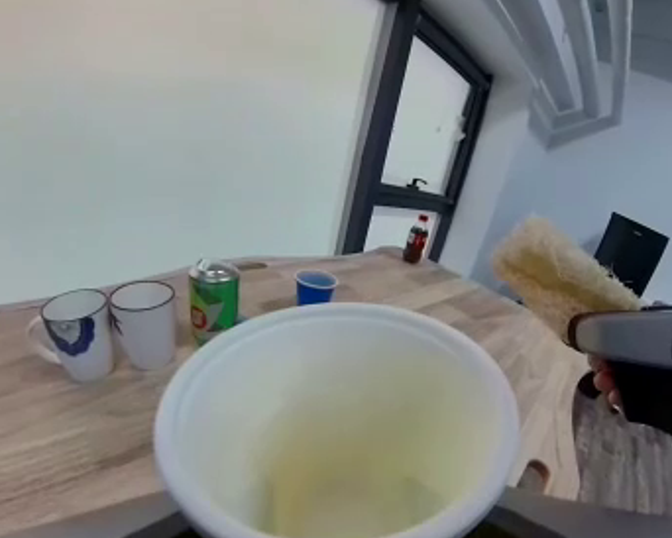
Quick one: depth of the dark bottle at (x=415, y=242)?
95.5 cm
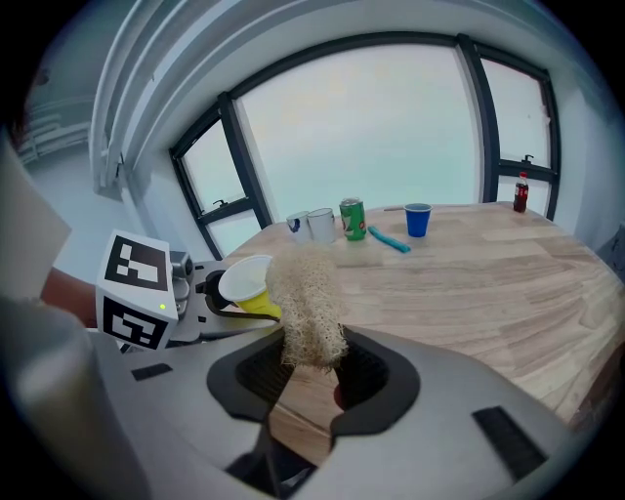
Quick one: depth of pixel (x=348, y=331)?
8.4 cm
